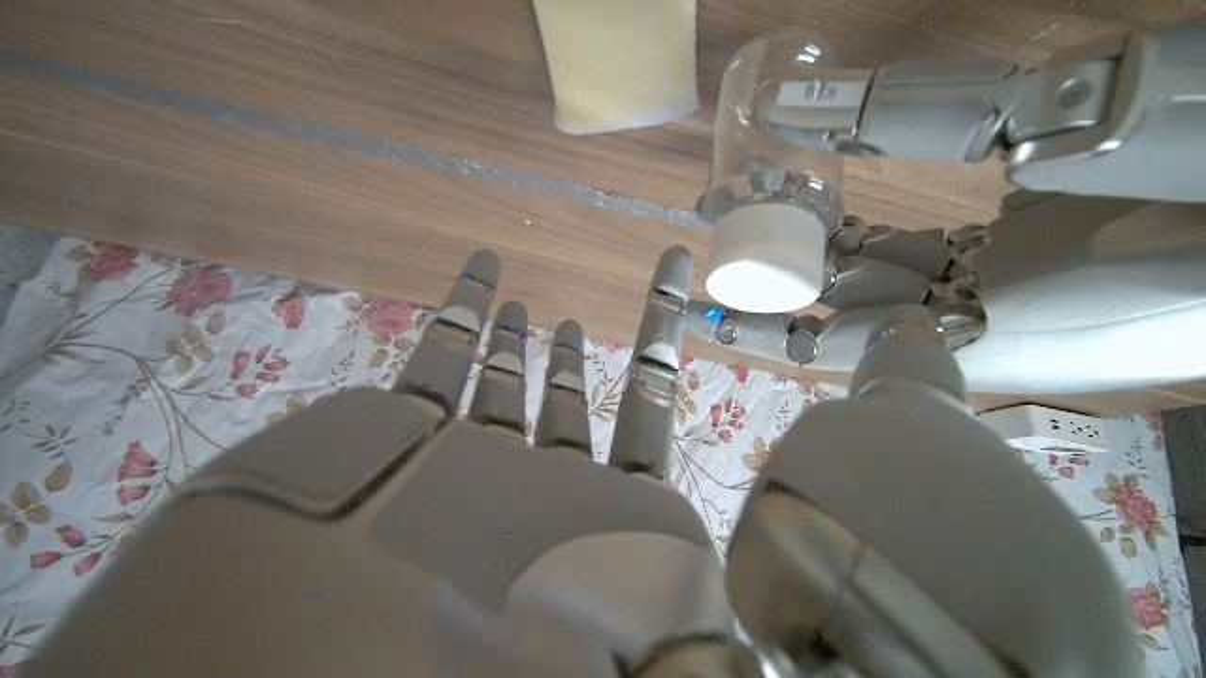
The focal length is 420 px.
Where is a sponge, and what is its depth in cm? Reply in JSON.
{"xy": [617, 40], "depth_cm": 19.3}
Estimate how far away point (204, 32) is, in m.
0.233
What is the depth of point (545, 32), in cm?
19.4
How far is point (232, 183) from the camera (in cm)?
34.8
